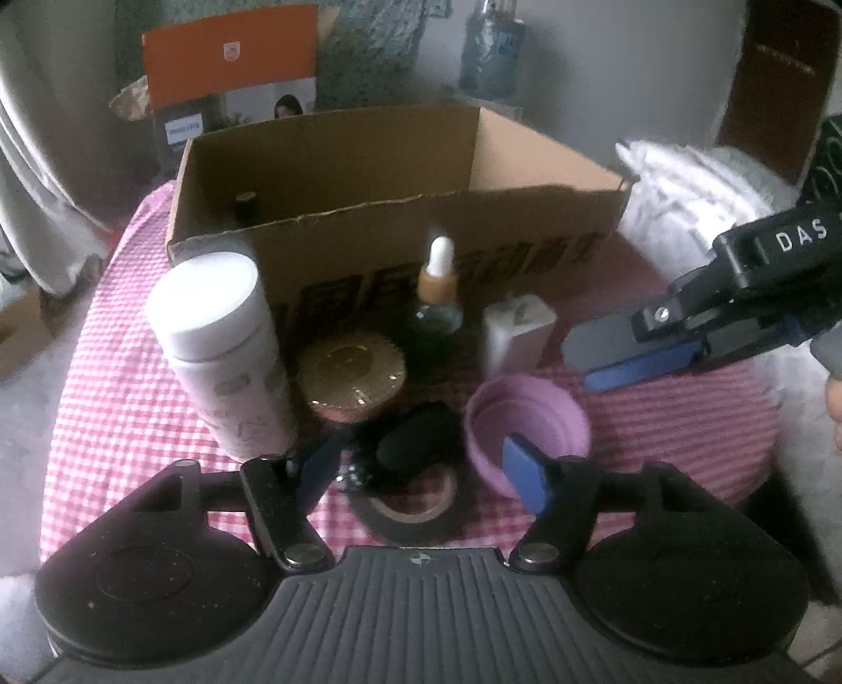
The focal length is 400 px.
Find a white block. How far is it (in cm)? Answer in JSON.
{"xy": [518, 332], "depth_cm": 21.6}
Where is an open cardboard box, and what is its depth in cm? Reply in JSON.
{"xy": [369, 248], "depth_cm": 19.2}
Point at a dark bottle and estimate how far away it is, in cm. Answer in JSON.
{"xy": [245, 205], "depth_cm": 24.6}
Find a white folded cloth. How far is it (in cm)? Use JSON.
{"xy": [694, 179], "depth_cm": 50.1}
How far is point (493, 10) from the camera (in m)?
1.104
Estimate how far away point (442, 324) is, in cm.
20.8
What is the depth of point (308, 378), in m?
0.189
